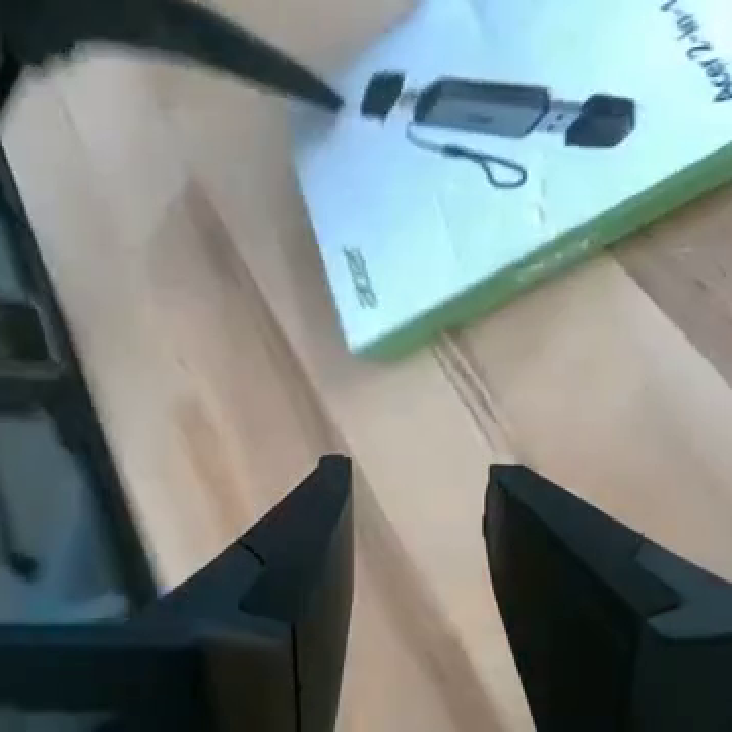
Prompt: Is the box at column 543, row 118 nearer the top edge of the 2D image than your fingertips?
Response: yes

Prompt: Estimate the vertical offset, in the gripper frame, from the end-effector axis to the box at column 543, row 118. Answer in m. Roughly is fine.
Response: up 0.06 meters

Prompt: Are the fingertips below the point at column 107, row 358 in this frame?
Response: yes

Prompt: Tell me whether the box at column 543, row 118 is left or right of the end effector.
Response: right

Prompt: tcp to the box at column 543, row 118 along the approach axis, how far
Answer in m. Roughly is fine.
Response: 0.07 meters

